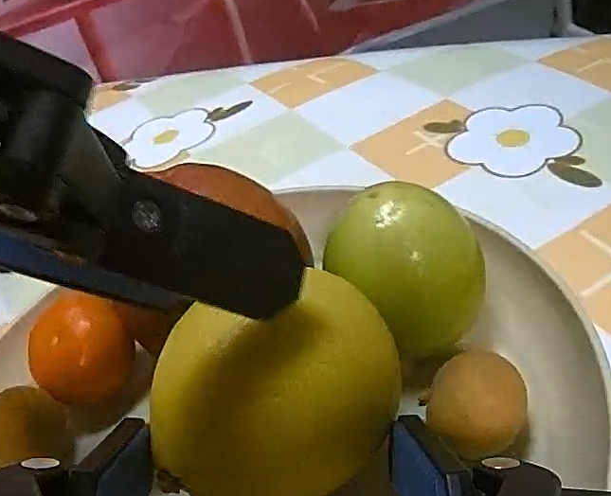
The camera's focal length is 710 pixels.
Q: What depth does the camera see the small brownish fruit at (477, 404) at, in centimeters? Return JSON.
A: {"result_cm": 16.0}
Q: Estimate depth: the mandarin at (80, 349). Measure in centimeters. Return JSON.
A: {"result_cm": 20.5}
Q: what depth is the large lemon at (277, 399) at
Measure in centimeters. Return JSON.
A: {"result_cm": 12.6}
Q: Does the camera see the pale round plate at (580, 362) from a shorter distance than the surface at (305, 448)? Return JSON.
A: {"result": false}
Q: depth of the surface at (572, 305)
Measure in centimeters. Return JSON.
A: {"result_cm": 17.1}
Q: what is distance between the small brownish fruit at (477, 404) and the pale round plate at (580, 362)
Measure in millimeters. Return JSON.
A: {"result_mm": 28}
